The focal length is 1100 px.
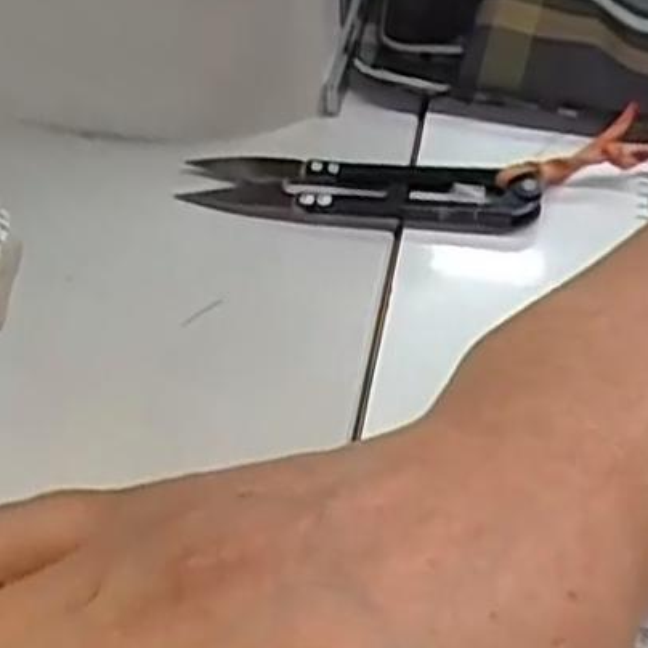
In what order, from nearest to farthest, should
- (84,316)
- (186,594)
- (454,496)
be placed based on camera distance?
(186,594), (454,496), (84,316)

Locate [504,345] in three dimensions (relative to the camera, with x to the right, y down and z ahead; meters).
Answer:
(0.037, 0.005, 0.228)

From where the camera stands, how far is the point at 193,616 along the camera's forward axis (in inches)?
6.72

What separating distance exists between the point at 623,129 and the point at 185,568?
21.5 cm

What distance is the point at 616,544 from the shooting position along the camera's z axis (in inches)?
7.47

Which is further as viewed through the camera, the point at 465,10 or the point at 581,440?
the point at 465,10

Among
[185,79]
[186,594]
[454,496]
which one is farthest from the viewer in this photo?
[185,79]

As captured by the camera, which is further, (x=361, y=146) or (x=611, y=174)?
(x=361, y=146)

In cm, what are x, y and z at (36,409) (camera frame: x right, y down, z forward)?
(-7.2, 2.2, 28.0)

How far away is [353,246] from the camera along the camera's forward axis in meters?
0.31

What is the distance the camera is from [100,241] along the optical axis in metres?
0.31

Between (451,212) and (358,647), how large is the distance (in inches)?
6.62

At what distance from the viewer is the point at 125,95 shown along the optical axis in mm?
334

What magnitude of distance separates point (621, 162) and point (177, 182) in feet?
0.43

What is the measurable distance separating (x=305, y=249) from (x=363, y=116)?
6.2cm

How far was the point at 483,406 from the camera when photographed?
0.697 ft

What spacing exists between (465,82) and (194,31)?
0.09m

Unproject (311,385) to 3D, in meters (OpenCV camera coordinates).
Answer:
(-0.003, 0.016, 0.289)

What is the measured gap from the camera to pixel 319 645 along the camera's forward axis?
0.17 m

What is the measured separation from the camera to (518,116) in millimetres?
338

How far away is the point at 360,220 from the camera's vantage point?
1.037 feet

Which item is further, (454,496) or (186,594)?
(454,496)

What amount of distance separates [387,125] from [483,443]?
170mm
